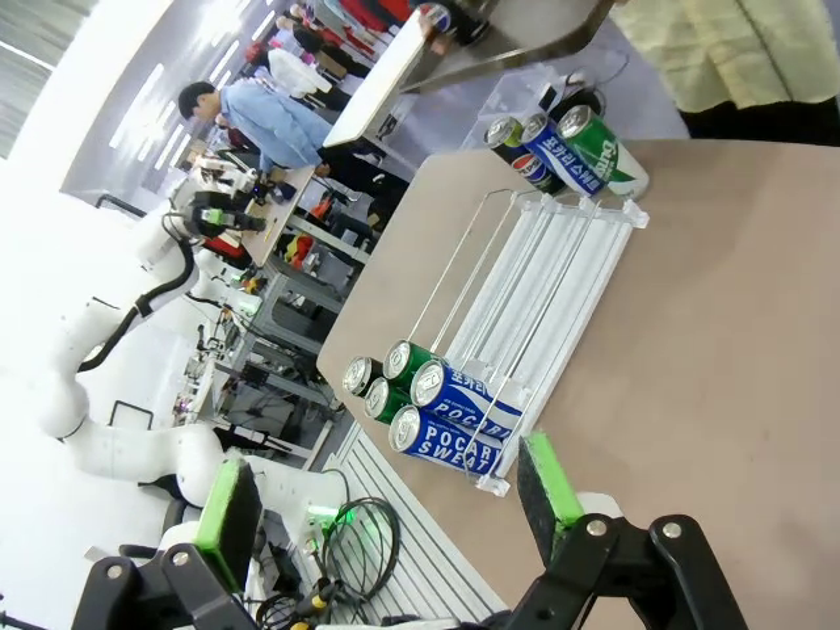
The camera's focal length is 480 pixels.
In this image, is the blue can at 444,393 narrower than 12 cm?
Yep
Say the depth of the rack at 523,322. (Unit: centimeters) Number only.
62.2
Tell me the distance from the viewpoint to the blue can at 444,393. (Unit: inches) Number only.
19.0
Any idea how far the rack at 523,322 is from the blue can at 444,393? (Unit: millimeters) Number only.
193
